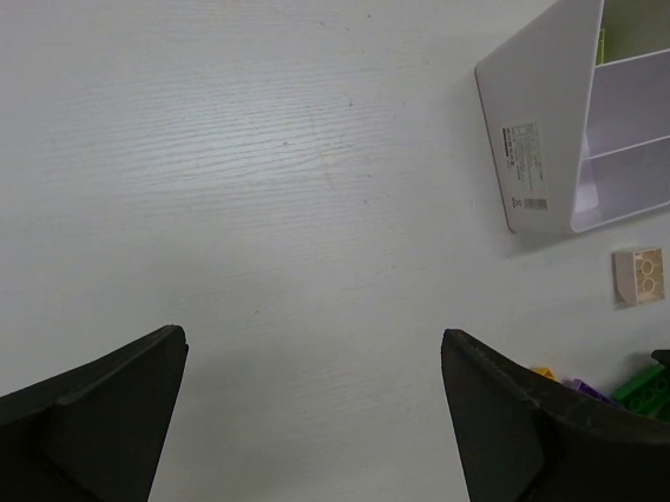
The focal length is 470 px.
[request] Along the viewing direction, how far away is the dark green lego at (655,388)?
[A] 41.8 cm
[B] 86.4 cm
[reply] A
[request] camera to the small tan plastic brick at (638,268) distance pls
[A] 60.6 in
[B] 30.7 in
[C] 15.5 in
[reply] C
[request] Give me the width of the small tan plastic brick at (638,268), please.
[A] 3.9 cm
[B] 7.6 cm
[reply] A
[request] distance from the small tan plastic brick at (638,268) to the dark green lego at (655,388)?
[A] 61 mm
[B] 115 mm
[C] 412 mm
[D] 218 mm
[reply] B
